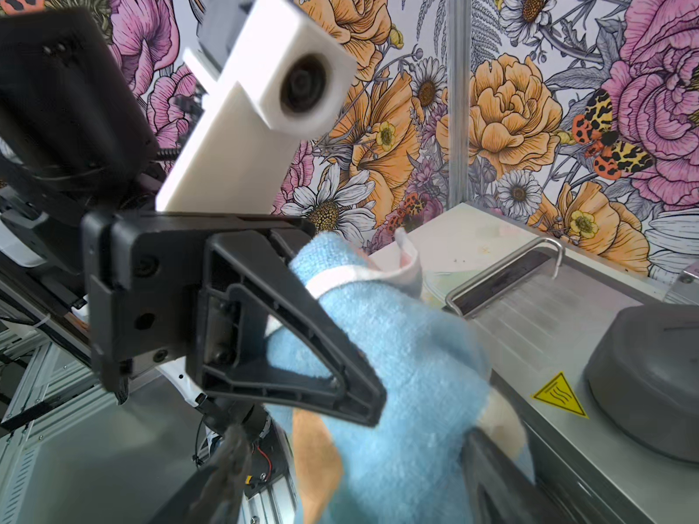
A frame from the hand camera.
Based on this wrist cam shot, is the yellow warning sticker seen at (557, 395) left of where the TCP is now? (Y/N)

N.

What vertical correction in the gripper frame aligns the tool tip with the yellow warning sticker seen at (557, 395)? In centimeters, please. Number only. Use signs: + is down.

7.4

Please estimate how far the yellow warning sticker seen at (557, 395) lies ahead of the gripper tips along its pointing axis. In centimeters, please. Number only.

8.7

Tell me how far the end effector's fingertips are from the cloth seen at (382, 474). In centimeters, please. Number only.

1.2

